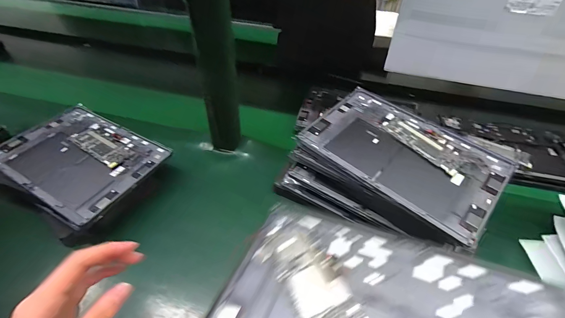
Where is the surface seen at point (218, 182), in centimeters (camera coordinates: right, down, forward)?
(-13.4, 4.9, 59.4)

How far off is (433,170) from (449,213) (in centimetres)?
6.5

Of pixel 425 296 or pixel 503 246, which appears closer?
pixel 425 296

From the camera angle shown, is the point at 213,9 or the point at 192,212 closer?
the point at 213,9

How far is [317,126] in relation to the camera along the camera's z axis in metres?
0.440

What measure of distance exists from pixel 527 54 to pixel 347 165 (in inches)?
21.90

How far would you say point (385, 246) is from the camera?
0.274 m

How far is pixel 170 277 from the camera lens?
556mm

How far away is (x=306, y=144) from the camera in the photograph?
0.422m

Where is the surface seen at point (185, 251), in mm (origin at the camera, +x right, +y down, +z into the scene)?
(-194, 185, 571)

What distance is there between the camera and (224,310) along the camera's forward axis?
0.803ft

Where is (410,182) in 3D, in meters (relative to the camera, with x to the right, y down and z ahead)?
(0.168, 0.030, 0.373)

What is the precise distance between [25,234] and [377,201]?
20.81 inches

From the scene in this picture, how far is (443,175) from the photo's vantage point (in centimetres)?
37.9

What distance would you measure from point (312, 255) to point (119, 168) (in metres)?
0.345

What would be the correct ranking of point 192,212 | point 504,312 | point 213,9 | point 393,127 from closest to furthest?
point 504,312 < point 213,9 < point 393,127 < point 192,212

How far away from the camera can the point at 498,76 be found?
0.666 meters

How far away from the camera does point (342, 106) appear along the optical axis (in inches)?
18.61

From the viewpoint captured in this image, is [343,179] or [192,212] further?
[192,212]

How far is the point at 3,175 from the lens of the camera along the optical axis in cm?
43.2

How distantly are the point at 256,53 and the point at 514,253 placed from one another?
2.777 feet

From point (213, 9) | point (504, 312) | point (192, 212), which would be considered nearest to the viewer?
point (504, 312)

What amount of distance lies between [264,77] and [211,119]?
22.15 inches
